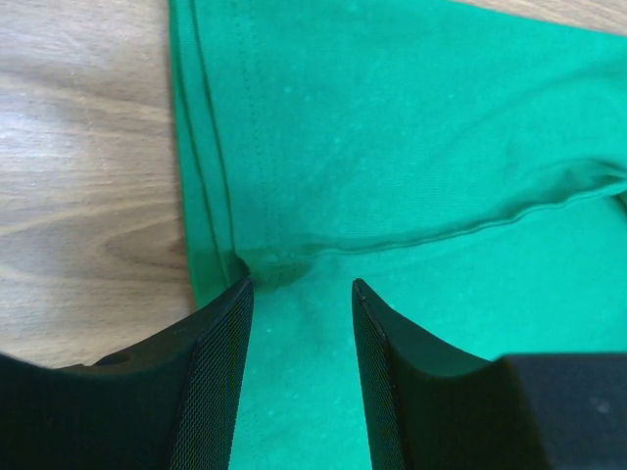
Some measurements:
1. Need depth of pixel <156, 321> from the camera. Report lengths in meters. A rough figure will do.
0.16 m
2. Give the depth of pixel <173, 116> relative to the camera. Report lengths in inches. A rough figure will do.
6 in
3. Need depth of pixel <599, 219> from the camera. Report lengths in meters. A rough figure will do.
0.28 m
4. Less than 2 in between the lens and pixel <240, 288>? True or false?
False
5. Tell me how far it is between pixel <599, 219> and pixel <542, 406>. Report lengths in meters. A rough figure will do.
0.31 m
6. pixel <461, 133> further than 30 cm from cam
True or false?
False
